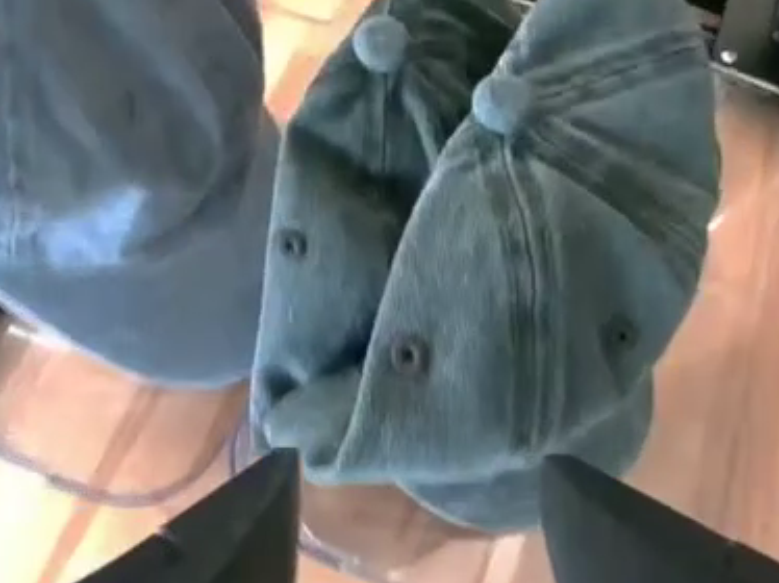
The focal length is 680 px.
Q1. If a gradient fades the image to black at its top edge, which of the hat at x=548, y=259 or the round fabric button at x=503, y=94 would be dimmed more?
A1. the round fabric button

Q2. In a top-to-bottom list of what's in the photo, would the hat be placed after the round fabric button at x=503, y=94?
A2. yes

